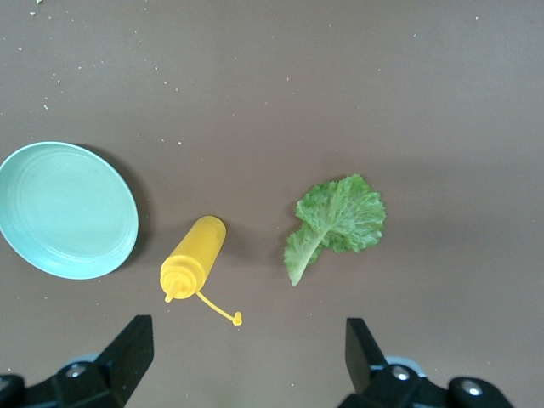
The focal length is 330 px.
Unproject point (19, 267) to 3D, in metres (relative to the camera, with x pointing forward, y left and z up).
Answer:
(0.501, 0.392, -0.095)

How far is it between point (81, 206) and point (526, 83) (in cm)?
61.1

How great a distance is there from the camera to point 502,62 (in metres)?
0.400

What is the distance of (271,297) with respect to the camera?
0.507m

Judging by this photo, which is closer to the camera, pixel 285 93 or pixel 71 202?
pixel 285 93

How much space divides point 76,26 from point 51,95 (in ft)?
0.304

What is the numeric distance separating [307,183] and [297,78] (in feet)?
0.445

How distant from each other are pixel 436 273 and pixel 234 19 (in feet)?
1.461

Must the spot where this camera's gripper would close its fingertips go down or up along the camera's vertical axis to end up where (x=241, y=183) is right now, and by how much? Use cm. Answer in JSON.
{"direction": "up", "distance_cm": 9.0}

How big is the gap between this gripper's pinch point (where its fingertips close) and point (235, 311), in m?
0.372

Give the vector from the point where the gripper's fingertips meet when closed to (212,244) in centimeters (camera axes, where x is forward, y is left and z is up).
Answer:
(23.1, 6.3, 1.3)

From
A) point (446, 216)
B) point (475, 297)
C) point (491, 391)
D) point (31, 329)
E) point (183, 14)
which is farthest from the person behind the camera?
point (31, 329)

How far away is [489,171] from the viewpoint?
1.445 ft

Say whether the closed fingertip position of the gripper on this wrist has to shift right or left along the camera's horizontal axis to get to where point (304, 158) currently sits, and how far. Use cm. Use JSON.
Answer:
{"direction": "right", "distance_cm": 5.2}

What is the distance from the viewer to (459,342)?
1.721ft

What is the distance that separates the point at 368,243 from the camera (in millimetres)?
462

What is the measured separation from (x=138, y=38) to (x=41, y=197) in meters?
0.260

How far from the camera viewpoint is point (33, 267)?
1.642 ft

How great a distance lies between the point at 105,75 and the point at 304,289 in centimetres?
40.2

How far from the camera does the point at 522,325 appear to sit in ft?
1.682

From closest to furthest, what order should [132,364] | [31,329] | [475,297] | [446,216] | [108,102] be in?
[132,364] < [108,102] < [446,216] < [475,297] < [31,329]

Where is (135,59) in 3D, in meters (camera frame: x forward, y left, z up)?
(0.407, 0.173, 0.182)

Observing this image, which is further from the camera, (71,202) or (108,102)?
(71,202)

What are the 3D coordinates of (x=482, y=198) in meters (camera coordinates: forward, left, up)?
(0.452, -0.288, 0.010)

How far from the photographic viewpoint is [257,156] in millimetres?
441

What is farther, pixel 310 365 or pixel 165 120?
pixel 310 365

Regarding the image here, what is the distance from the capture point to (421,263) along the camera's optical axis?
483mm
